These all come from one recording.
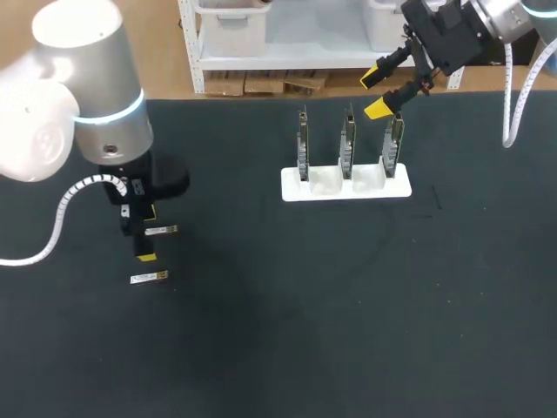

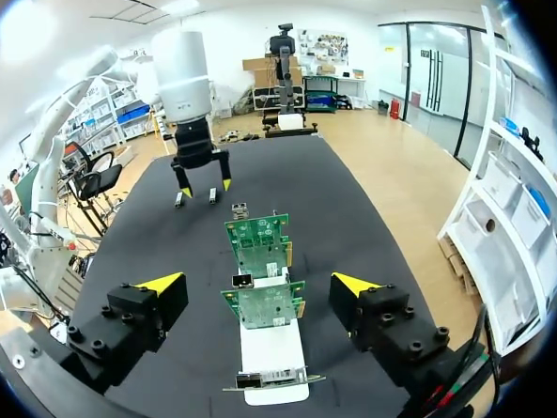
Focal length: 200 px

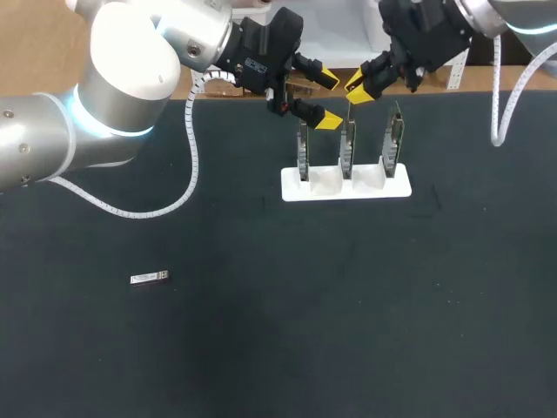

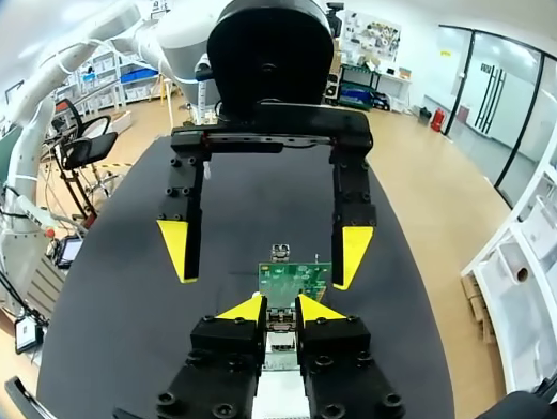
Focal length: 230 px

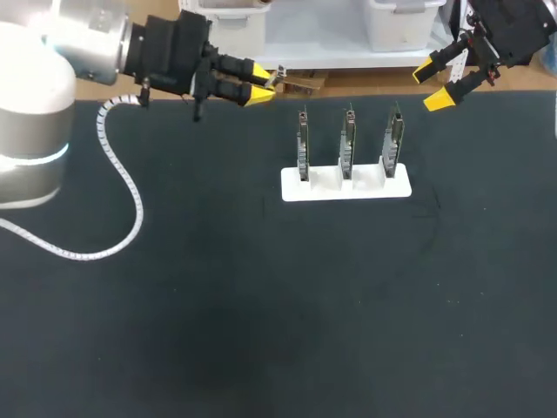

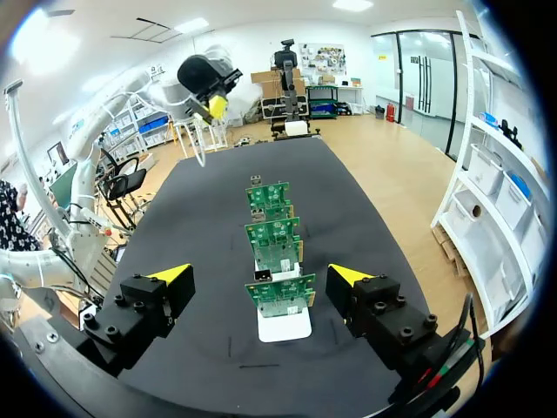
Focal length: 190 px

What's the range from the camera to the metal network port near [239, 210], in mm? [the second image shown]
~196 mm.
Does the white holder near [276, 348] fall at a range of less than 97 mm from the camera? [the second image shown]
No.
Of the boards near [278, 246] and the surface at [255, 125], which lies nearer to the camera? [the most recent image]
The boards near [278, 246].
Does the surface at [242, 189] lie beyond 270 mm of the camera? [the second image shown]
Yes.
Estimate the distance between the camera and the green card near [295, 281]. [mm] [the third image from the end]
~202 mm.
